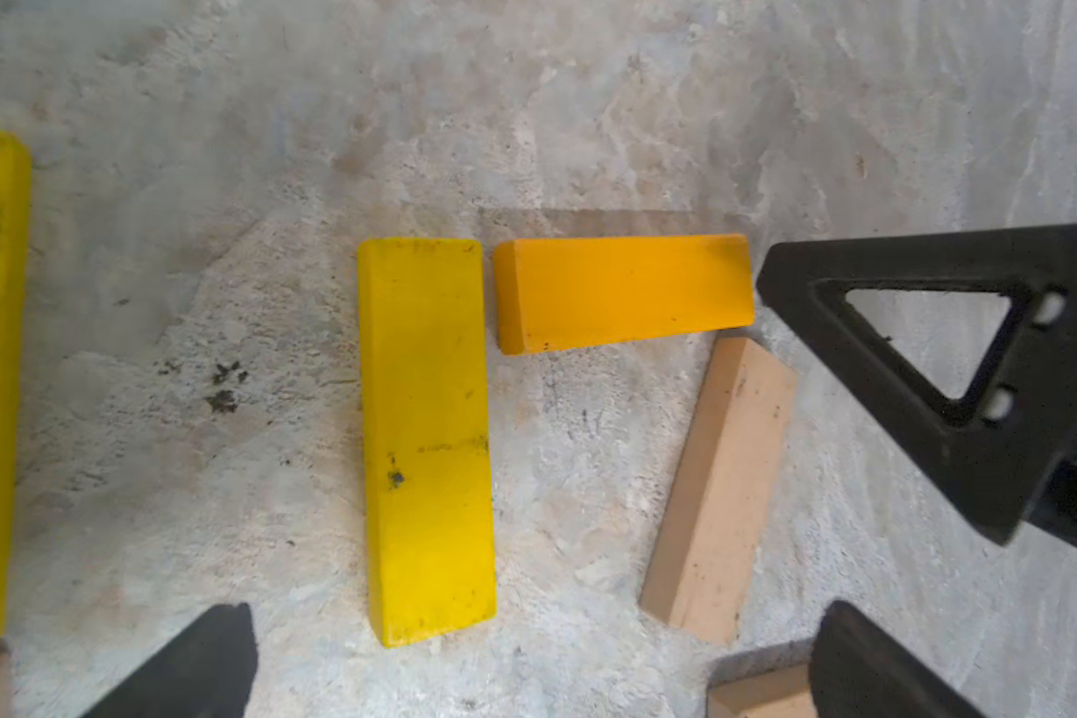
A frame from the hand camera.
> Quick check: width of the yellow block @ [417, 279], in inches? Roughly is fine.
1in
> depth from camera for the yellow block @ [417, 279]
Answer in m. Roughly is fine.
0.14m
